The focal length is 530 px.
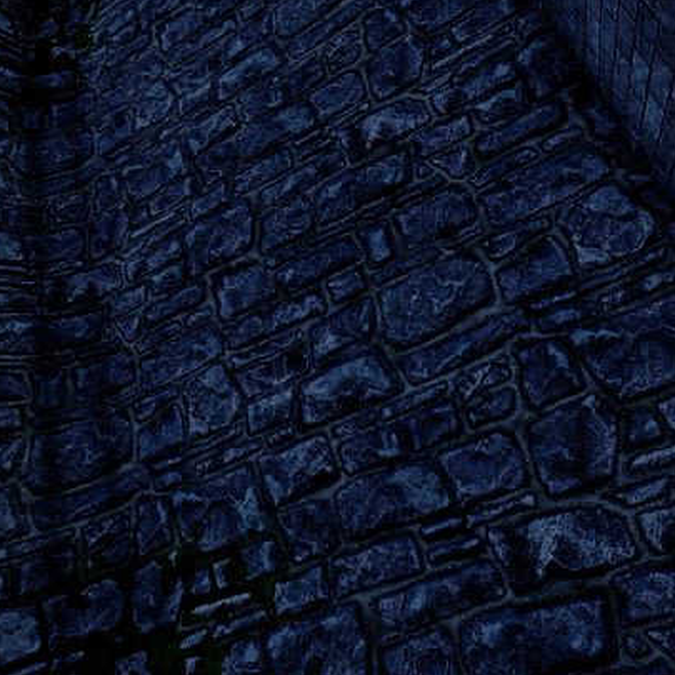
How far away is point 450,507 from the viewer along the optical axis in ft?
12.6

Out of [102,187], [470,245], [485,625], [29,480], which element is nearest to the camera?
[485,625]

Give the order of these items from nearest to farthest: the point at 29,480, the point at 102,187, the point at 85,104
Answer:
the point at 29,480 → the point at 102,187 → the point at 85,104

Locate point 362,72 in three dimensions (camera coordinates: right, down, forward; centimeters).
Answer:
(24, -252, 473)

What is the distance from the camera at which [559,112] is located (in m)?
3.90

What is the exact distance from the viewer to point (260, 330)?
15.5 feet

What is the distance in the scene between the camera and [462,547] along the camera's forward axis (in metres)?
3.77

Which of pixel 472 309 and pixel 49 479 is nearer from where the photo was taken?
pixel 472 309

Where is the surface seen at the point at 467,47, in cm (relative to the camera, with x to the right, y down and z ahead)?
(114, -254, 432)

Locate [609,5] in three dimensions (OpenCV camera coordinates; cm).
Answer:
(158, -192, 280)

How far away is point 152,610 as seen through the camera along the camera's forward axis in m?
4.71

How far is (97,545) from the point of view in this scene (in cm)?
495

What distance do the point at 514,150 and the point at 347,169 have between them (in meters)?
1.45

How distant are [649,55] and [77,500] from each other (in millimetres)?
5493

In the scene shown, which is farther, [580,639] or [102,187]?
[102,187]

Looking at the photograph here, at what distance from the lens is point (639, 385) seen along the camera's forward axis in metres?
3.44

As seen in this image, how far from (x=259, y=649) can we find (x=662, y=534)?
9.45ft

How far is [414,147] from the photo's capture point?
14.4 feet

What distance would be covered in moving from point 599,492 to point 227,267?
349 cm

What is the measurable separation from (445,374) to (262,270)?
192 centimetres

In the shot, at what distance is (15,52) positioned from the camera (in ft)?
21.8

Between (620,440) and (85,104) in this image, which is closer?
(620,440)

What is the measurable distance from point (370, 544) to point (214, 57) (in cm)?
508
